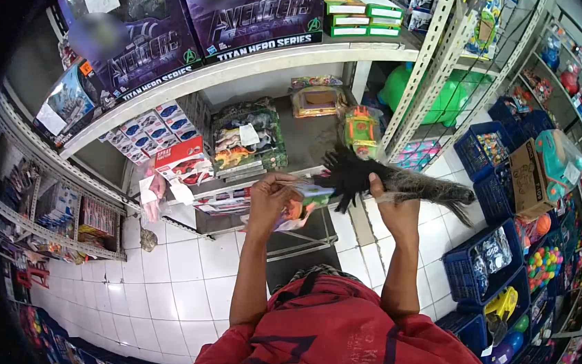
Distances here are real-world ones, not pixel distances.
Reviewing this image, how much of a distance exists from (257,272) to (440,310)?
1.511m

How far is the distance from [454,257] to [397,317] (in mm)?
1316

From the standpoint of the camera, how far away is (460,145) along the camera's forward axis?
150.1cm

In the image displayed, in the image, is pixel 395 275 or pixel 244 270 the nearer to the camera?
pixel 395 275

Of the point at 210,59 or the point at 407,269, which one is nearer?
the point at 407,269

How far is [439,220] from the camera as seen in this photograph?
135.1 centimetres

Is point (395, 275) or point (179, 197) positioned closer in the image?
point (395, 275)

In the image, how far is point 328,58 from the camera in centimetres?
31.8

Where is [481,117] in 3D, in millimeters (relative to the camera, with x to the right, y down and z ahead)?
(2020, -701, 1492)

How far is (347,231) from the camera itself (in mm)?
1297

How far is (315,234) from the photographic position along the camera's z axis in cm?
103.4

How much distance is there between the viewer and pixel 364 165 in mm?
295

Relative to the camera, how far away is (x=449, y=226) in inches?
50.47

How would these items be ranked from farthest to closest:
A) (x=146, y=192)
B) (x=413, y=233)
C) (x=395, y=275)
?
(x=146, y=192) → (x=395, y=275) → (x=413, y=233)

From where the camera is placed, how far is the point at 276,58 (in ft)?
1.004

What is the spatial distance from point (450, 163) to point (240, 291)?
1.997 metres

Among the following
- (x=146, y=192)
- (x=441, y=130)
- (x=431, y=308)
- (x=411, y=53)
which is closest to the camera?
(x=411, y=53)

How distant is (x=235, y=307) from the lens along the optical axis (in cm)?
32.9

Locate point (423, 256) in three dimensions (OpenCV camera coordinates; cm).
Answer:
(97.3, 56.2, 127.8)

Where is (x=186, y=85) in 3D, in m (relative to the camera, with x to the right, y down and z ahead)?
(-0.185, -0.166, 0.310)

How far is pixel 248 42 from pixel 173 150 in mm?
458

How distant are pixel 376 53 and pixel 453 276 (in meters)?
1.571

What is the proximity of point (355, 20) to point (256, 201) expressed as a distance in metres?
0.385
